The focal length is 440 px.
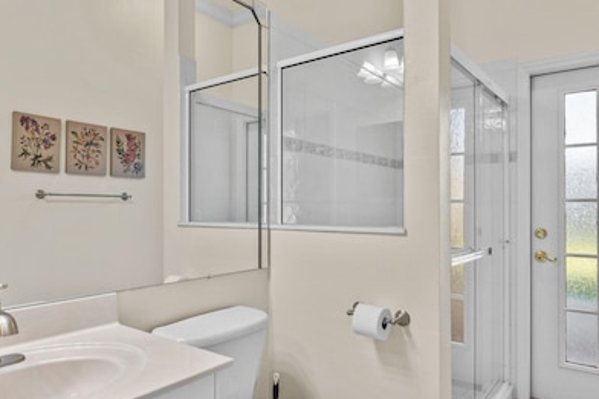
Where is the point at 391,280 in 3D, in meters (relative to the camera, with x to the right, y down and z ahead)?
(0.35, 0.31, 1.67)

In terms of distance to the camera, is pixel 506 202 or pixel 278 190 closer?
pixel 278 190

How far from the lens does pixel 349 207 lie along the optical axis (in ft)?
6.46

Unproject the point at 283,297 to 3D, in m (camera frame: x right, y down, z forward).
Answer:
(-0.07, 0.44, 1.97)

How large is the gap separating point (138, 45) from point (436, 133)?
3.51 ft

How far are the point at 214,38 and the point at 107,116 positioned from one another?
637 mm

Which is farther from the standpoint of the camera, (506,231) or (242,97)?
(506,231)

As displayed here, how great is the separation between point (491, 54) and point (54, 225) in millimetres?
2623

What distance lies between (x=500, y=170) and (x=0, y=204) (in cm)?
250

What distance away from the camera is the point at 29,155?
1233mm

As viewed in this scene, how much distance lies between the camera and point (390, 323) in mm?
1630

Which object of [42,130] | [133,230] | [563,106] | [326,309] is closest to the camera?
[42,130]

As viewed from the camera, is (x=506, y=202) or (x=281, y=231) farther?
(x=506, y=202)

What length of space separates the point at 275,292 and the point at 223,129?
0.76 metres

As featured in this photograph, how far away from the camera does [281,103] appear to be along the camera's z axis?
210cm

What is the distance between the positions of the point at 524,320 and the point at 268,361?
1.64m

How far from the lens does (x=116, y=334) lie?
50.5 inches

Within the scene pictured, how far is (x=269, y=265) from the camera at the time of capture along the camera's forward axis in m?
2.00

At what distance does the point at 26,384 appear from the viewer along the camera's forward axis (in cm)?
103

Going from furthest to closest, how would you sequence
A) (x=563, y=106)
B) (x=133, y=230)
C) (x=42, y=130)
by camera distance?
(x=563, y=106), (x=133, y=230), (x=42, y=130)

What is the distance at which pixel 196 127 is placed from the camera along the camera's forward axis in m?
1.77

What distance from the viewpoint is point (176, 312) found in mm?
1599

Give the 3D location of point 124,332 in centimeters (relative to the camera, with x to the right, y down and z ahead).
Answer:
(-52, 40, 130)
